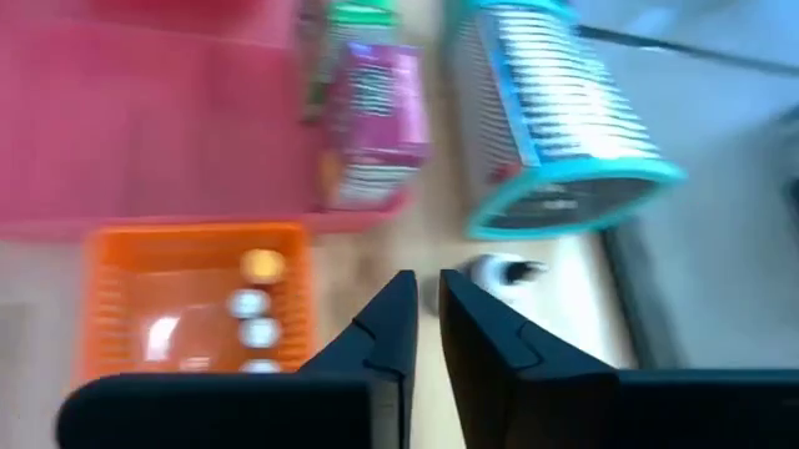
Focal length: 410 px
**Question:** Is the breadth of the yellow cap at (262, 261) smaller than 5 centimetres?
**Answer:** yes

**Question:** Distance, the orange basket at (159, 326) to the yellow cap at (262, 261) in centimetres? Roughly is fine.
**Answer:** 9 centimetres

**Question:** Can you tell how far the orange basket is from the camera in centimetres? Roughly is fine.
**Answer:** 25 centimetres

